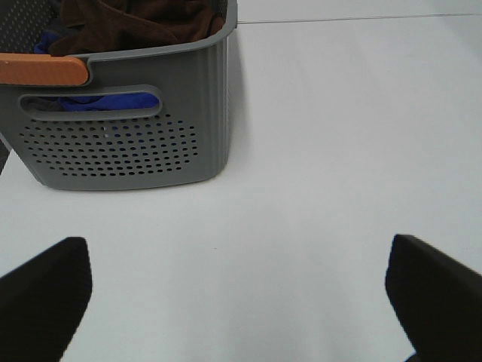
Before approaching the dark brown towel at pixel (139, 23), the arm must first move 4.3 inches left and 2.8 inches up.
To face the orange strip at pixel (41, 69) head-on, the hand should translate 5.8 inches left and 1.5 inches up.
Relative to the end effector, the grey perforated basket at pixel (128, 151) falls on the left.
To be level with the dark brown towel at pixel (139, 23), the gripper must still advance 14.1 inches.
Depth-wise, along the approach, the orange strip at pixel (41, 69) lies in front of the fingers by 7.6 inches.
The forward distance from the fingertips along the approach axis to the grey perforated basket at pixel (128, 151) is 10.2 inches.
